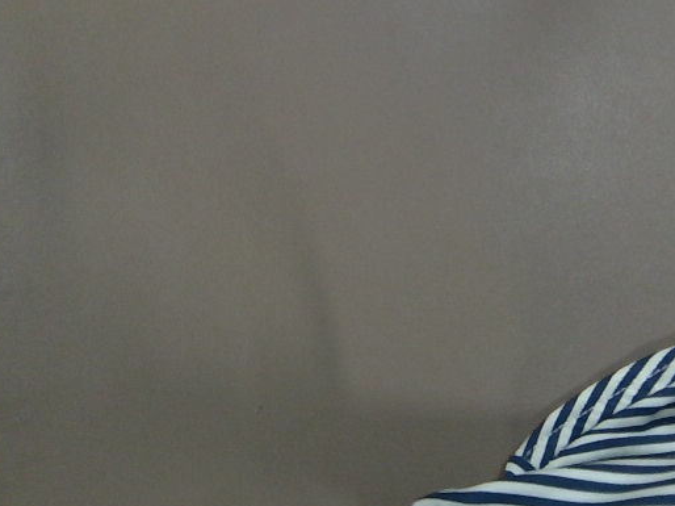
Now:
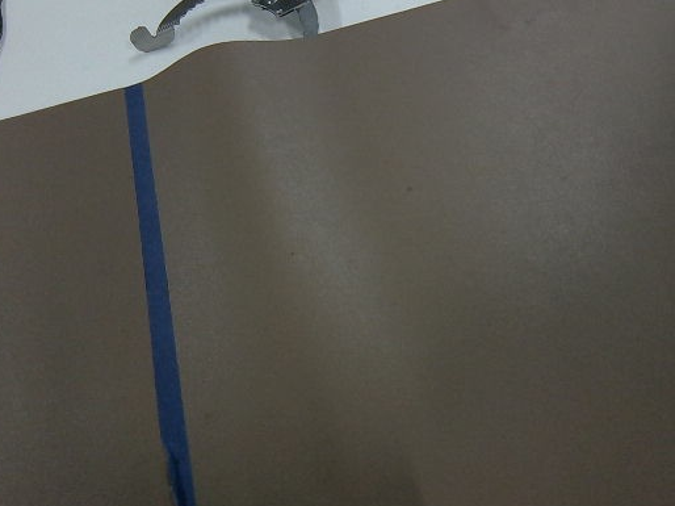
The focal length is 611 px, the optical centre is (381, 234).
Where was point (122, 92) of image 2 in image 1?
out of view
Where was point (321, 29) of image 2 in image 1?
out of view
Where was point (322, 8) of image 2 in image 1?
out of view
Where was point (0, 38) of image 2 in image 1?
out of view
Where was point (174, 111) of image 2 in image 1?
out of view
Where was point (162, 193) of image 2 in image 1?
out of view
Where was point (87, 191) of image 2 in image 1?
out of view
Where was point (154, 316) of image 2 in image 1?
out of view
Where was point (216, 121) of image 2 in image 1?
out of view
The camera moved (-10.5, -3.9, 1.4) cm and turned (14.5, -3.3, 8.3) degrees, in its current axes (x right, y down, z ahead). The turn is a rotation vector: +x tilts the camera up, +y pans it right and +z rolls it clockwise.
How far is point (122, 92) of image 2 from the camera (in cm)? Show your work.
In image 1: out of view, so can't triangulate
Estimated depth ≈ 33.3 cm
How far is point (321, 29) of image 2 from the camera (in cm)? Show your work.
In image 1: out of view, so can't triangulate
Estimated depth ≈ 50.0 cm
